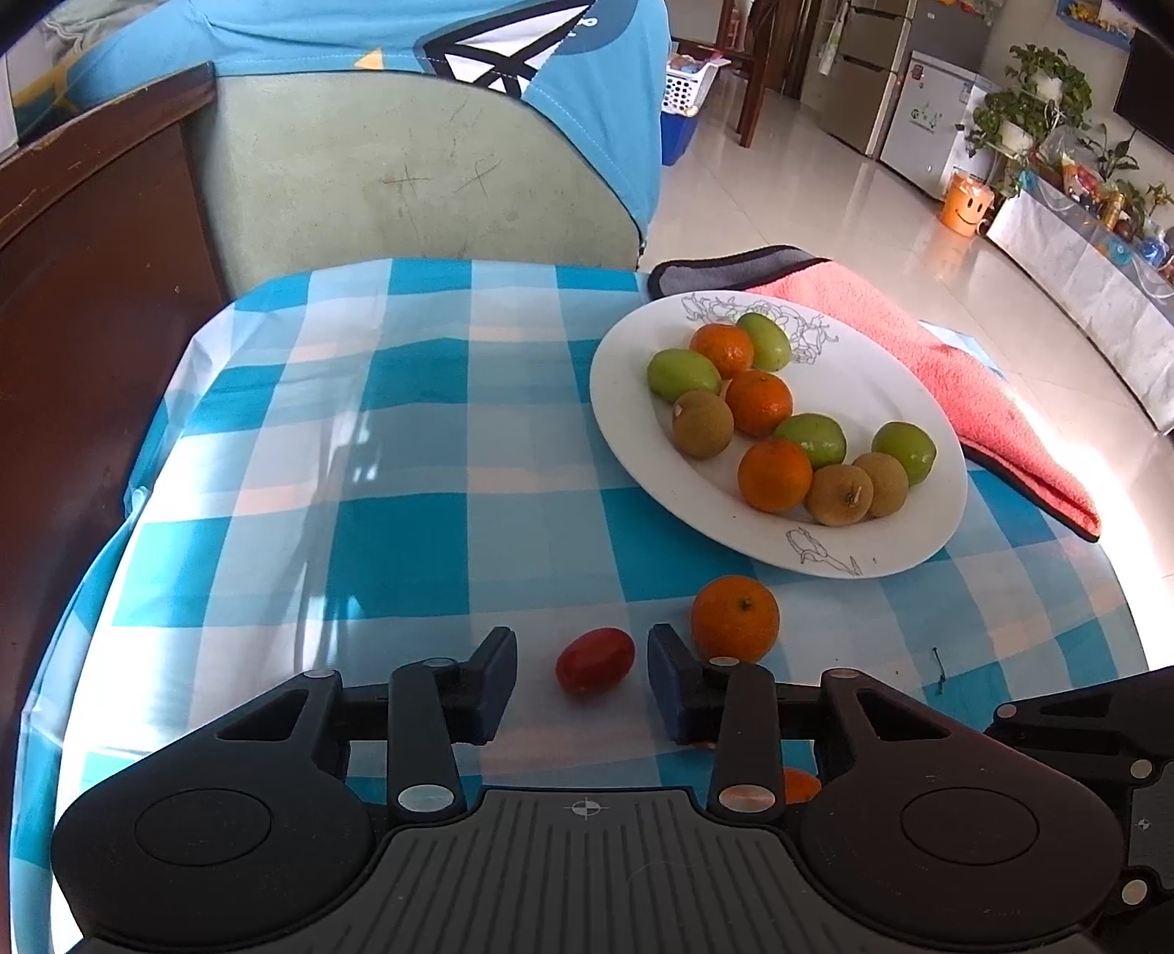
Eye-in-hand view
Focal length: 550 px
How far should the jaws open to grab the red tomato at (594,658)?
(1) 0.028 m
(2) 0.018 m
1
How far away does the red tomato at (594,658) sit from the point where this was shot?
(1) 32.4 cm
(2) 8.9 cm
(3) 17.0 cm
3
